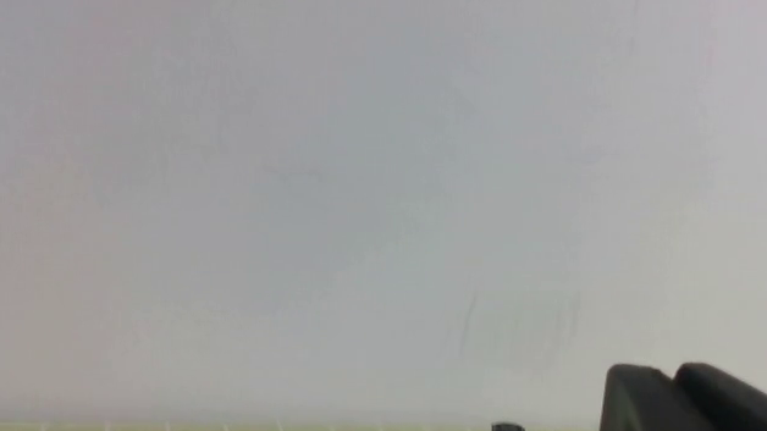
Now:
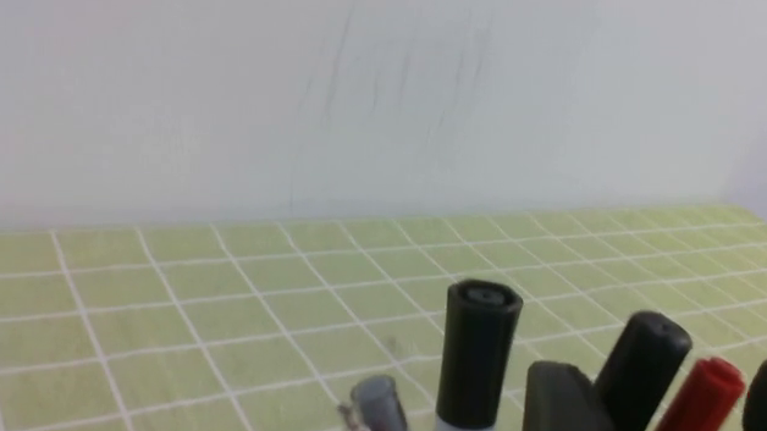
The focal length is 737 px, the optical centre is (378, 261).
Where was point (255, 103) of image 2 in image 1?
[411, 342]
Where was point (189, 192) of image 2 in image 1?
[364, 401]
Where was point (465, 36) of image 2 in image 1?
[559, 297]
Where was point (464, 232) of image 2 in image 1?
out of view
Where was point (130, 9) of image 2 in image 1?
[339, 286]
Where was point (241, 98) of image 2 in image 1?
[401, 338]
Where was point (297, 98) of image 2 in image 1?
[439, 339]
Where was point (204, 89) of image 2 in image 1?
[379, 333]
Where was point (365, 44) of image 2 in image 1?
[486, 303]
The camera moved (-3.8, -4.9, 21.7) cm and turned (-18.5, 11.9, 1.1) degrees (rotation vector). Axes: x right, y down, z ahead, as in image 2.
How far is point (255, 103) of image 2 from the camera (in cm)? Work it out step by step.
Match in image 1: (411, 342)
Lens distortion: small
Without the rotation = (411, 342) rotated by (18.5, -11.9, -1.1) degrees = (254, 101)
Disparity in y = 101 − 103 = -2 px, too small to triangulate
Estimated depth ≈ 48.1 cm
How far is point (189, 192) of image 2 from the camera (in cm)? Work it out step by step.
Match in image 1: (364, 401)
Lens distortion: small
Without the rotation = (364, 401) rotated by (18.5, -11.9, -1.1) degrees = (208, 162)
Disparity in y = 162 − 192 = -30 px
Pixels from centre = 162 − 261 = -99 px
Depth = (focal length × move down − pixels from centre × move ahead) / disparity = (737 × (-4.9) − (-99) × 21.7) / (-30) = (-3611.3 − (-2148.3)) / (-30) = -1463 / (-30) = 48.8 cm
